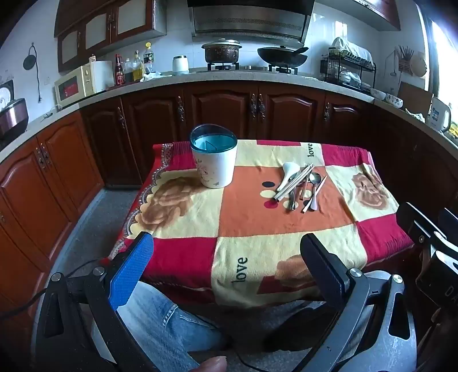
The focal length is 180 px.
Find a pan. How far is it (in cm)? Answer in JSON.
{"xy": [282, 57], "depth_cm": 81.6}
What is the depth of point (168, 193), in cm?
46.1
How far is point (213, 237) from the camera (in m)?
0.345
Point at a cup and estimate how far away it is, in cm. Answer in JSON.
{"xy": [213, 144], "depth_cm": 48.1}
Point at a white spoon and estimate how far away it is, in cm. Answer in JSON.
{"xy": [291, 168], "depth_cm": 50.6}
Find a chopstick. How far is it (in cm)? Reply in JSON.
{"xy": [309, 167], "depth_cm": 52.6}
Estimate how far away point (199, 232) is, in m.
0.353
